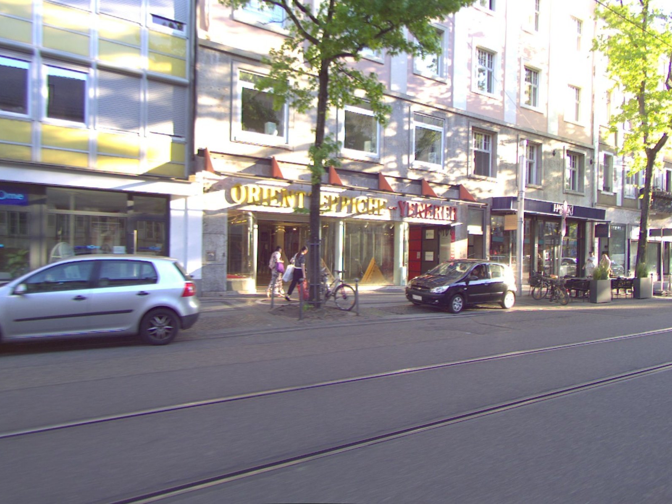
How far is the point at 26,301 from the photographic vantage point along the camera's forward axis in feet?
19.6

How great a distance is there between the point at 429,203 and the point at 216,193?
30.8 feet

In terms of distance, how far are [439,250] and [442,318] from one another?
31.5ft

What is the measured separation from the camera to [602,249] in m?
27.8

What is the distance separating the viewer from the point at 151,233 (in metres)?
16.8

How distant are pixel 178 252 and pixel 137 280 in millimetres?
6055

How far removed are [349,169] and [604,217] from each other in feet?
54.7

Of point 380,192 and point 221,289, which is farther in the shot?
point 380,192

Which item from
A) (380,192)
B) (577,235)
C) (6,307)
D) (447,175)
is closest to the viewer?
(6,307)

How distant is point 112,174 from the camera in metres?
11.2

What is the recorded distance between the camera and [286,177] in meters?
13.2

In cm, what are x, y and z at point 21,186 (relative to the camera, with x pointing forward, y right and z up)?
(1043, -827, 164)

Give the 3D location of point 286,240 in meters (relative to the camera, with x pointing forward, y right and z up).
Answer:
(22.48, -2.74, 0.60)

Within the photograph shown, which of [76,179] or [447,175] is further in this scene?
[447,175]

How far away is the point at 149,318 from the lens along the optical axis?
677cm

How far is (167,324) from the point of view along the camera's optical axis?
6.88m

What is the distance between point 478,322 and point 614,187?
76.2 feet

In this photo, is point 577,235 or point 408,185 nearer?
point 408,185

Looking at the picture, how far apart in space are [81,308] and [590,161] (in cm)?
2753

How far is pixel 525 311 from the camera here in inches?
471

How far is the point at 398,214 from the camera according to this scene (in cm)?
1740

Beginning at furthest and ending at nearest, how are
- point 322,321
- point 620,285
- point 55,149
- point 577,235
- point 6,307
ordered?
point 577,235, point 620,285, point 55,149, point 322,321, point 6,307

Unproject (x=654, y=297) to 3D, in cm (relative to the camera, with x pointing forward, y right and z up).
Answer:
(1650, 1216, -168)
